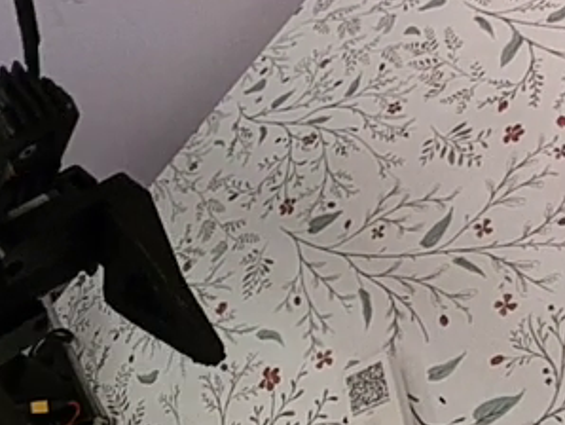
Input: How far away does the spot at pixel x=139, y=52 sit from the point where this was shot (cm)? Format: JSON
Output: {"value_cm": 73.9}
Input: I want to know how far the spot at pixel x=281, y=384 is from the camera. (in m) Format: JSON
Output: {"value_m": 0.453}
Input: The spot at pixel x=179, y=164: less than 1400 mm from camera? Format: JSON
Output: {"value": true}
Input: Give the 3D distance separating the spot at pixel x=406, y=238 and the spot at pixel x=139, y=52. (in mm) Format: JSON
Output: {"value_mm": 432}
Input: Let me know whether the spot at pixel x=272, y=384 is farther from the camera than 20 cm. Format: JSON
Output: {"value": true}
